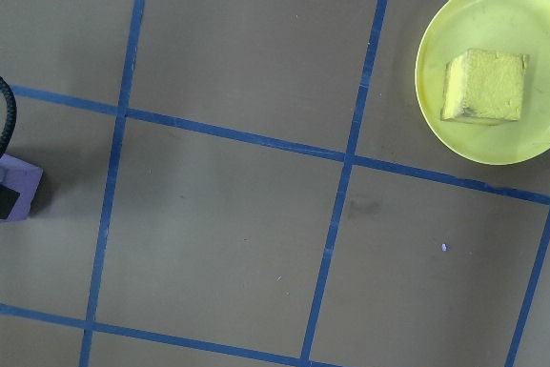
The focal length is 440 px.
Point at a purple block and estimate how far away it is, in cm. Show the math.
Position in the image: (20, 175)
Opposite edges: (21, 160), (21, 219)
Size in the image = 219 - 160 = 59 px
Real size ~ 6.1 cm
Depth = focal length * real size / size in the image = 440 * 6.1 / 59 = 45.5 cm
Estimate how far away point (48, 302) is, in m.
0.49
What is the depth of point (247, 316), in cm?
49.9
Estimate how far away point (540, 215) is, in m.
0.49
